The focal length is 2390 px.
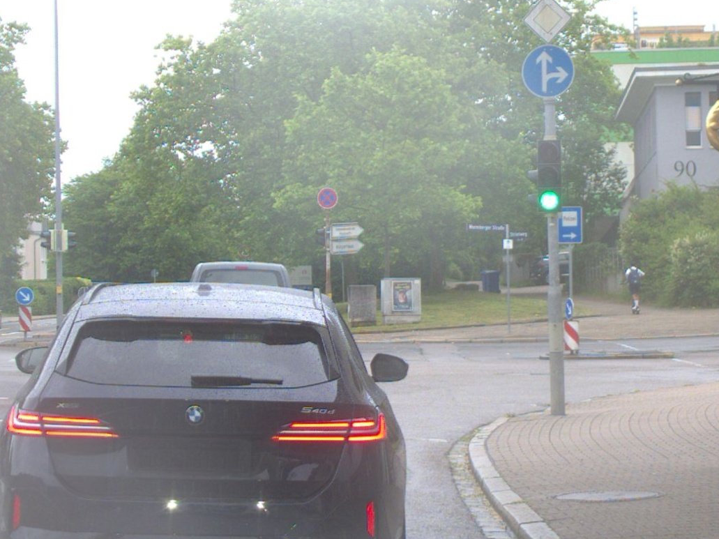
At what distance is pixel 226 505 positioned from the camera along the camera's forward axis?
9.88m

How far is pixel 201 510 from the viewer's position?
988 centimetres

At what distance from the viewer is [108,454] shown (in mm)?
9906

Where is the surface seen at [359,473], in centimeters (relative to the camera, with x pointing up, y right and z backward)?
(-84, 0, -992)

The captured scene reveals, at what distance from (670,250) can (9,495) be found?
7138 cm

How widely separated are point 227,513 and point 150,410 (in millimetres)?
530

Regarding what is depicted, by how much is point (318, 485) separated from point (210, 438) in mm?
488

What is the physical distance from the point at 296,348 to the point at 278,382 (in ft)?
0.52

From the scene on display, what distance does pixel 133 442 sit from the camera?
9.92 metres

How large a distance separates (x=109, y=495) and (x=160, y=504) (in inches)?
8.5

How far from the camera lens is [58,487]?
9912mm

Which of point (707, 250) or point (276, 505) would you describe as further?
point (707, 250)

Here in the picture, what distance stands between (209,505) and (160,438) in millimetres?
344

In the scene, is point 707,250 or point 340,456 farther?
point 707,250

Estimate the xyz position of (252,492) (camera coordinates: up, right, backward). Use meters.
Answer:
(-0.91, -0.44, -9.82)

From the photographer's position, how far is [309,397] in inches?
391

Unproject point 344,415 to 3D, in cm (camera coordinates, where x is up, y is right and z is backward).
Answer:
(-61, -6, -995)

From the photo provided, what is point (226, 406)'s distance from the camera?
9912 mm

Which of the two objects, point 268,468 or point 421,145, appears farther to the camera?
point 421,145

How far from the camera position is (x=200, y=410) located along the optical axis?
9.85 m

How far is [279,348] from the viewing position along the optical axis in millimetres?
10021
